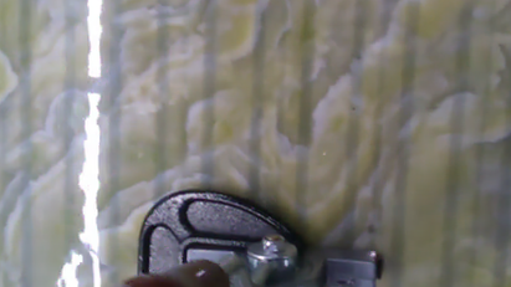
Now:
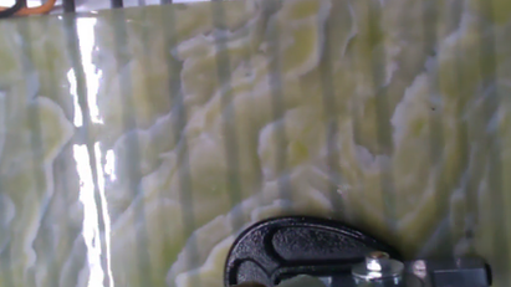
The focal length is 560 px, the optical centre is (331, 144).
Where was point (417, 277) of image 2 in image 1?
[309, 262]
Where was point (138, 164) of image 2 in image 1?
[73, 123]
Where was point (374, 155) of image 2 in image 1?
[293, 145]
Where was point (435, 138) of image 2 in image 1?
[351, 136]
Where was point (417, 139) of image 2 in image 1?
[334, 135]
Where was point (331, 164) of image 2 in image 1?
[252, 147]
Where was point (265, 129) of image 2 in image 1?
[195, 106]
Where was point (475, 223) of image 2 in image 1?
[378, 220]
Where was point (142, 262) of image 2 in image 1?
[67, 214]
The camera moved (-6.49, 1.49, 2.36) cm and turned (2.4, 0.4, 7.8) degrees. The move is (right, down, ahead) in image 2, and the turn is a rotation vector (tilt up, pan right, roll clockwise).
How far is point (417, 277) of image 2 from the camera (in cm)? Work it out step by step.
Match in image 1: (309, 262)
Lens distortion: small
Without the rotation = (309, 262) rotated by (-2.4, -0.4, -7.8) degrees = (323, 289)
Disparity in x = 323 - 417 = -94 px
Pixels from centre = 323 - 331 = -8 px
Depth = (focal length * move right - pixels from centre * move ahead) / disparity = (560 * (-6.49) - (-8) * 2.36) / (-94) = (-3634.4 - (-18.88)) / (-94) = -3615.52 / (-94) = 38.5 cm
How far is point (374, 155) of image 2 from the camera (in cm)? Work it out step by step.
Match in image 1: (293, 145)
Lens distortion: small
Without the rotation = (293, 145) rotated by (-2.4, -0.4, -7.8) degrees = (291, 174)
Disparity in x = 291 - 374 = -83 px
Pixels from centre = 291 - 331 = -40 px
Depth = (focal length * move right - pixels from centre * move ahead) / disparity = (560 * (-6.49) - (-40) * 2.36) / (-83) = (-3634.4 - (-94.4)) / (-83) = -3540 / (-83) = 42.7 cm
